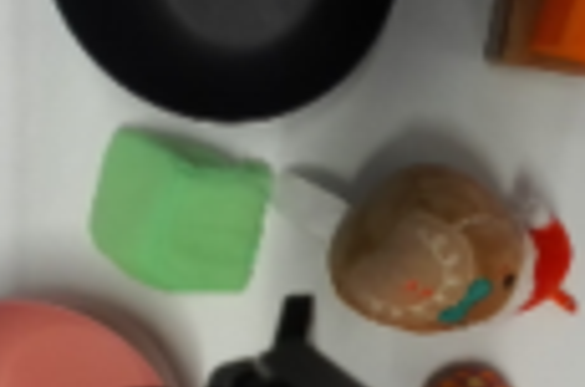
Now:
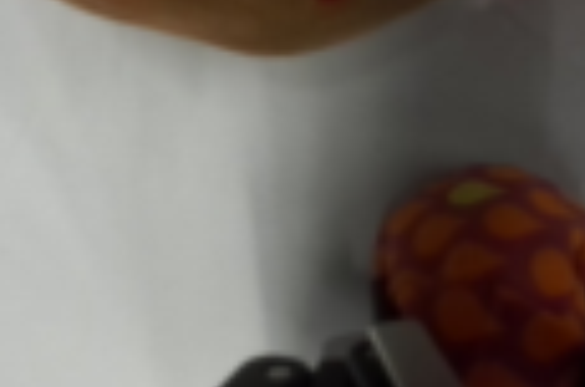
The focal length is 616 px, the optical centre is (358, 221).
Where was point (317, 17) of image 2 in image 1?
[431, 331]
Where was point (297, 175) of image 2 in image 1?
[391, 353]
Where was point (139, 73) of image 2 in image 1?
[339, 307]
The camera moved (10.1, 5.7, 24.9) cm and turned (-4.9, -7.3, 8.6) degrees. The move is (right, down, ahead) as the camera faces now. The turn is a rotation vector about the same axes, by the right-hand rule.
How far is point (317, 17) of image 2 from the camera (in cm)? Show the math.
Match in image 1: (431, 331)
Lens distortion: small
Corrected for the turn = (431, 331) rotated by (4.9, 7.3, -8.6) degrees = (523, 261)
Shift in y = 261 − 17 = 244 px
Pixels from centre = 261 − 221 = 40 px
Depth = (focal length × move down − pixels from centre × move ahead) / shift = (616 × 5.7 − 40 × 24.9) / 244 = (3511.2 − 996) / 244 = 2515.2 / 244 = 10.3 cm
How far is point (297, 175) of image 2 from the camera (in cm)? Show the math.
Match in image 1: (391, 353)
Lens distortion: small
Corrected for the turn = (391, 353) rotated by (4.9, 7.3, -8.6) degrees = (485, 288)
Shift in x = 485 − 297 = 188 px
Pixels from centre = 485 − 358 = 127 px
Depth = (focal length × move right − pixels from centre × move ahead) / shift = (616 × 10.1 − 127 × 24.9) / 188 = (6221.6 − 3162.3) / 188 = 3059.3 / 188 = 16.3 cm
